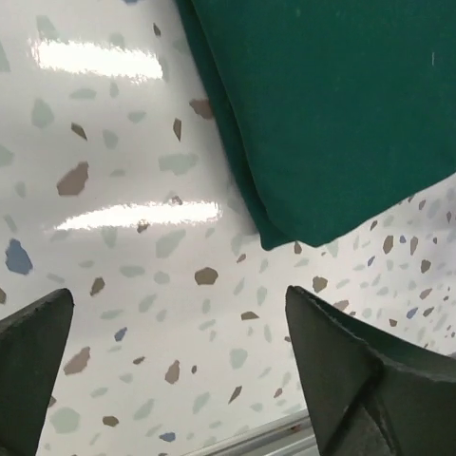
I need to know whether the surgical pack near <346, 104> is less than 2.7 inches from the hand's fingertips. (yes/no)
No.
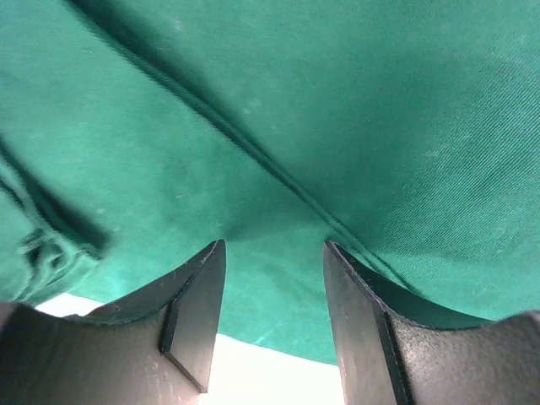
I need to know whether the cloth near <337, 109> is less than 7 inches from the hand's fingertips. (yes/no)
Yes.
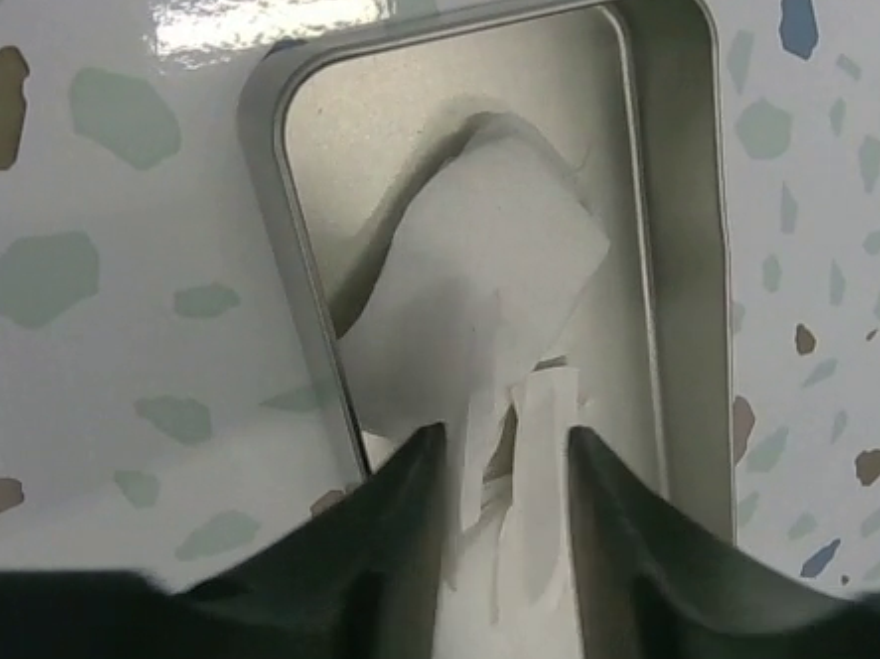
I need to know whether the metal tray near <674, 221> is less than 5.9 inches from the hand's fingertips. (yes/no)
Yes.
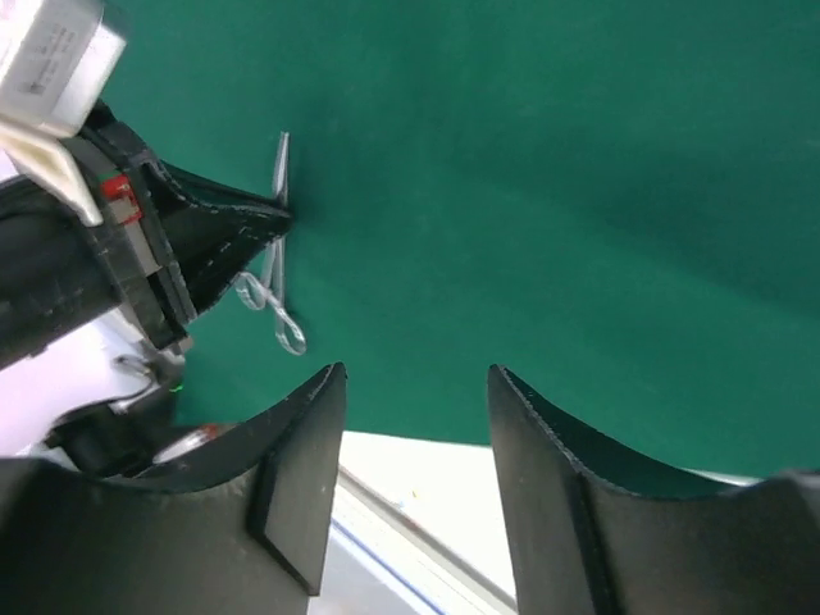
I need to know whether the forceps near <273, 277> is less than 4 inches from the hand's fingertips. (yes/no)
No.
